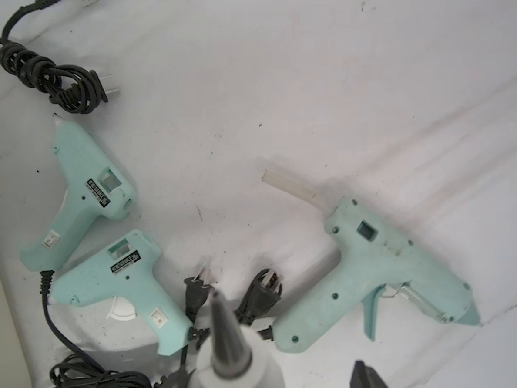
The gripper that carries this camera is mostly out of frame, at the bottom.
Question: Suppose you drive the end effector forward by 73 millimetres. Would you still come up short of the blue trigger at pixel 371,300?
Answer: yes

Question: What's the forward offset of the mint-green hot melt glue gun at pixel 101,193 from the fingertips along the tool axis in millimetres?
Answer: about 190 millimetres

Question: What side-to-side motion aligns the claw with the blue trigger at pixel 371,300 in millimetres?
Answer: right by 88 millimetres

Question: left or right of the gripper, the mint-green hot melt glue gun at pixel 101,193?
Answer: left

